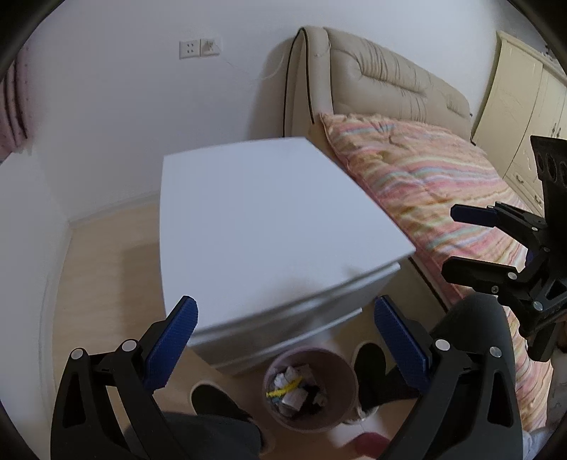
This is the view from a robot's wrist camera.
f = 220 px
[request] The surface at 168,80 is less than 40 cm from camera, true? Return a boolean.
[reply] False
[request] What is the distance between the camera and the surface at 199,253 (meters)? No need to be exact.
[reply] Approximately 0.25 m
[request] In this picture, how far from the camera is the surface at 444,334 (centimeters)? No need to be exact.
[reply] Approximately 28 cm
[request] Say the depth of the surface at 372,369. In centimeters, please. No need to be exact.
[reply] Approximately 55 cm
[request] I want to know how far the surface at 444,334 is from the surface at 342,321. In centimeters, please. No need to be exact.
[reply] Approximately 23 cm
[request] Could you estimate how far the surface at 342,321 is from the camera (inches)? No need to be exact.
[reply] Approximately 18 in
